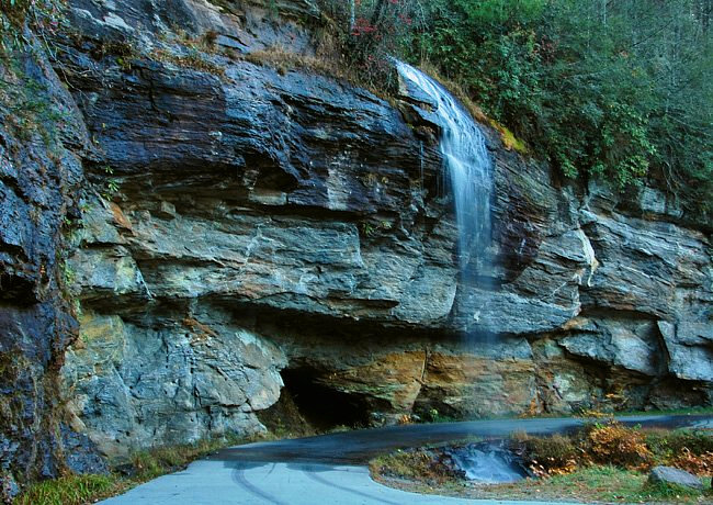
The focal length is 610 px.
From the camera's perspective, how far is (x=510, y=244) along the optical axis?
15.7 meters

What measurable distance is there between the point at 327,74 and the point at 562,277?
8994 mm

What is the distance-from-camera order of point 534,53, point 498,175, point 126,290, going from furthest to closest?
point 534,53, point 498,175, point 126,290

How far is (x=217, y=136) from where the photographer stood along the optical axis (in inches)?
427

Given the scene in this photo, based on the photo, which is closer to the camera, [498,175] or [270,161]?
[270,161]

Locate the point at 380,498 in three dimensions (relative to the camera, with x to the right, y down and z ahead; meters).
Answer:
(0.25, 2.57, 6.36)

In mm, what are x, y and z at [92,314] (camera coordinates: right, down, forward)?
(-4633, 1088, 10711)

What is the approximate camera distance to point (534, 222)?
1616 cm

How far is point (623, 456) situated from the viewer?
33.3 ft

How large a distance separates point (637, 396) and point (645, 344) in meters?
1.93

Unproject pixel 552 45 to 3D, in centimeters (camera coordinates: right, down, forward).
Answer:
(608, -642, 1894)

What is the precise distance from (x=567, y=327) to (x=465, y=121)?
758 cm

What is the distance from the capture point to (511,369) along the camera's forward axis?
1766 cm

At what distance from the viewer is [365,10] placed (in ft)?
51.9

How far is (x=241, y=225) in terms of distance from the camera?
12.3m

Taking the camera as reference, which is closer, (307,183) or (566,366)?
(307,183)

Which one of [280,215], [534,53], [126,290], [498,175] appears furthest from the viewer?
[534,53]

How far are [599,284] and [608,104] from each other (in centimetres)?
545

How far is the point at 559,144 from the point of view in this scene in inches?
695

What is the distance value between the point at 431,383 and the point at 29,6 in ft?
42.3

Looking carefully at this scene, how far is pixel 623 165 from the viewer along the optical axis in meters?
18.6

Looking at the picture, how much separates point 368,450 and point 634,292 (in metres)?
12.2

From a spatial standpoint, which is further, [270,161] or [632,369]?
[632,369]
